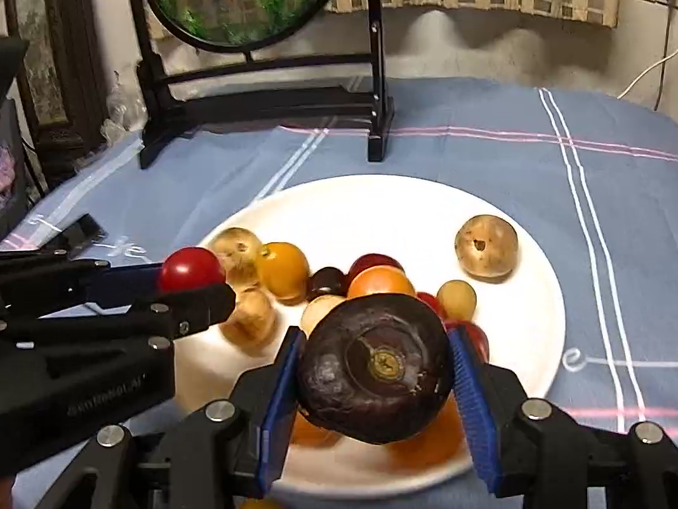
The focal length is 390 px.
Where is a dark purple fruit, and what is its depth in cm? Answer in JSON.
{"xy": [376, 362], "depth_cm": 10.2}
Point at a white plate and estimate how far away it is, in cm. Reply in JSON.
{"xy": [338, 219], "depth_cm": 32.3}
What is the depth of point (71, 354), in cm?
7.4
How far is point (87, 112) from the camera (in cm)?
117.8
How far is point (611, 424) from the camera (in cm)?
17.2
